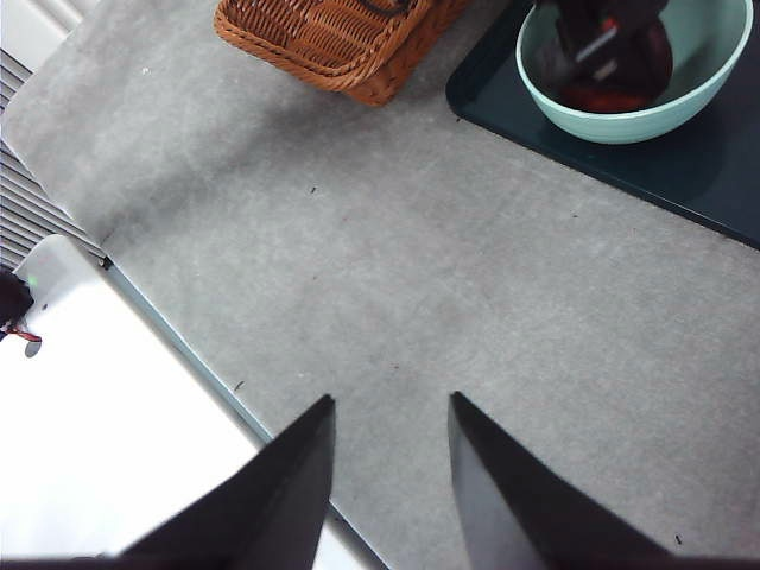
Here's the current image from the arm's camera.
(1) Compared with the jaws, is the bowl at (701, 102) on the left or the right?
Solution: Right, no doubt.
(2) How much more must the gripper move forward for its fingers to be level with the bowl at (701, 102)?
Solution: 18.7cm forward.
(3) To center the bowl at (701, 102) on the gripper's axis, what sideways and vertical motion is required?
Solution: Move 16.0cm right and 5.9cm up.
